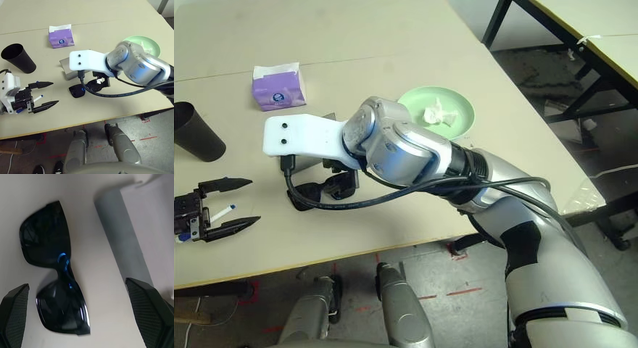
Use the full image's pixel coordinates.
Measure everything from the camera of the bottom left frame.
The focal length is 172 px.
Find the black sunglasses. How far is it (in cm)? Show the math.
Pixel: (58, 270)
Opposite edges: (38, 210), (67, 333)
Apparent size = √((67 − 38)² + (333 − 210)²) = 126 px
Actual size ≈ 13.5 cm
Depth = focal length × actual size / apparent size = 172 × 13.5 / 126 = 18.4 cm
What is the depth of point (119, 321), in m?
0.212
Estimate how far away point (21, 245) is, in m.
0.182
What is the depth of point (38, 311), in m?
0.186
